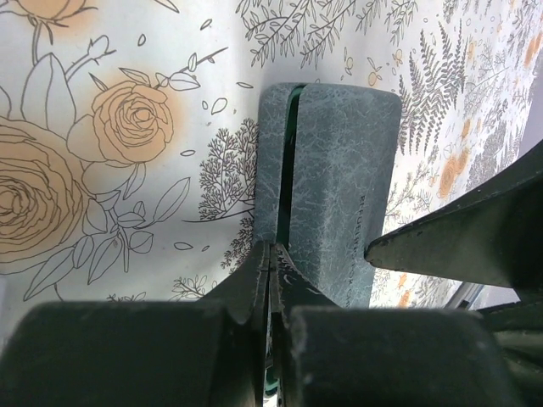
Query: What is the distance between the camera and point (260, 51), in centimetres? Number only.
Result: 13.4
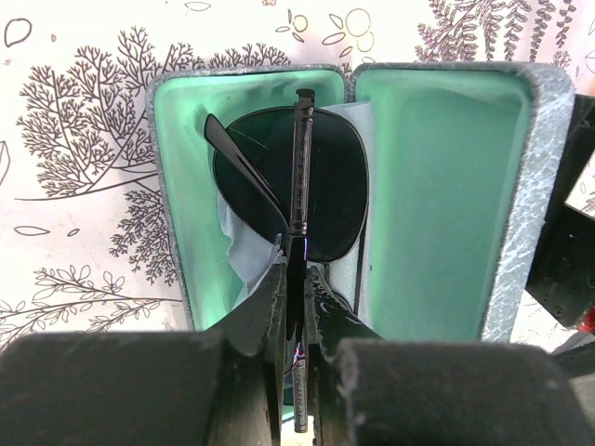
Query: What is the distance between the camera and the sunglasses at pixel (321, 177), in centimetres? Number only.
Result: 13.4
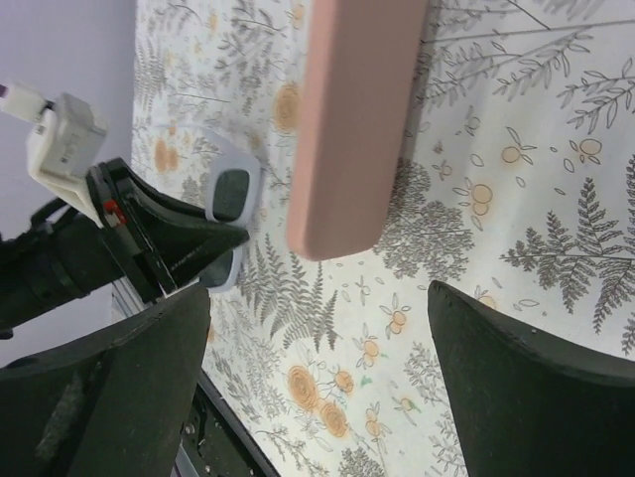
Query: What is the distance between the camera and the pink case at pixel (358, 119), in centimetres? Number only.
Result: 18.7
